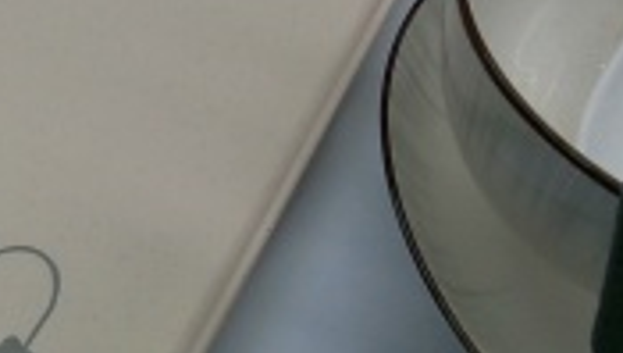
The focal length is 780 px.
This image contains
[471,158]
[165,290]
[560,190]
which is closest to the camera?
[560,190]

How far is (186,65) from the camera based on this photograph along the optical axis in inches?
8.67

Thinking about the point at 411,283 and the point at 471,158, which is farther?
the point at 411,283

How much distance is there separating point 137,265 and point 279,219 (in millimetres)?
36

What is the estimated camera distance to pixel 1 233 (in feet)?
0.612

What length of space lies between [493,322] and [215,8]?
125 millimetres

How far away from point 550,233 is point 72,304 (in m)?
0.105

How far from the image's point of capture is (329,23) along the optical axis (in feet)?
0.767

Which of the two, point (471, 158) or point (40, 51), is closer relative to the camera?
point (471, 158)

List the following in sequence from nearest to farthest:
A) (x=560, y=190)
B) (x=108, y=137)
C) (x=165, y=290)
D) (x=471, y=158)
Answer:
(x=560, y=190) < (x=471, y=158) < (x=165, y=290) < (x=108, y=137)

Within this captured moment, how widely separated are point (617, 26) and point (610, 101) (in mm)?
18

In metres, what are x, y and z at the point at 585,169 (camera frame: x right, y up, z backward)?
(0.041, 0.001, -0.129)

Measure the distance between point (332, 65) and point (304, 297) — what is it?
71 millimetres

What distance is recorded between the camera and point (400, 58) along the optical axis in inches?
7.57

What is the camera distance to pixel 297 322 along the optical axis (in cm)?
18.5

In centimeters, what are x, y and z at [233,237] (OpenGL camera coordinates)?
(-2.0, -1.5, -19.3)

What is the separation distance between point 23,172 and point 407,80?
10.1 centimetres

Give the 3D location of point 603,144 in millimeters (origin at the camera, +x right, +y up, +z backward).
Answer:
(62, 7, -183)

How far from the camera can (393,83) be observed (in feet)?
0.614

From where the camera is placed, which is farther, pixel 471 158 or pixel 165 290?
pixel 165 290

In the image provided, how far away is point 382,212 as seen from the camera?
203 mm

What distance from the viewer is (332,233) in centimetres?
19.8

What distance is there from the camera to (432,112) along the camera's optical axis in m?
0.188
